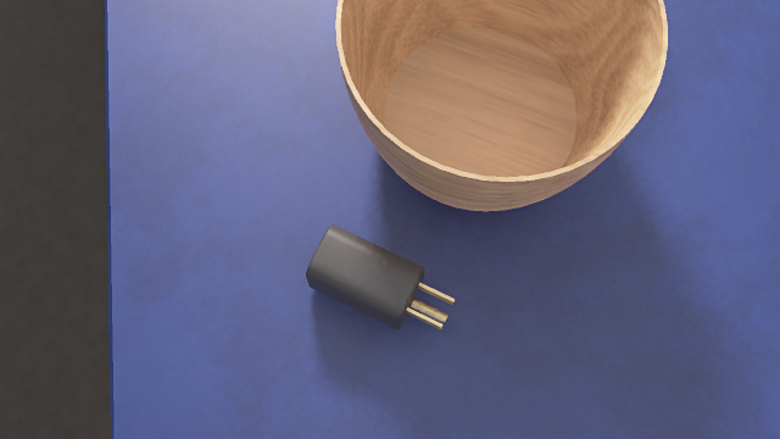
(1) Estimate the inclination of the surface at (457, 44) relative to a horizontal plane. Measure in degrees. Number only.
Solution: 0
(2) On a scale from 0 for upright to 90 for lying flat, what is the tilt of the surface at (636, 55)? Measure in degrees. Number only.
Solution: 8
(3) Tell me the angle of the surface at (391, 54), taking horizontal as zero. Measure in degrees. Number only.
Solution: 72
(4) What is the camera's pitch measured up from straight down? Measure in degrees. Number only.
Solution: 17
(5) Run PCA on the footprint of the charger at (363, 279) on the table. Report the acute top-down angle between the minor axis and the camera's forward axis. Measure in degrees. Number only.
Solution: 26
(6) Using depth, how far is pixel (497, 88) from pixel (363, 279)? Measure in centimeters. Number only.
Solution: 12.9
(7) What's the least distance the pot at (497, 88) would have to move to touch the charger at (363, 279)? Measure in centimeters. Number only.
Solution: 3.0
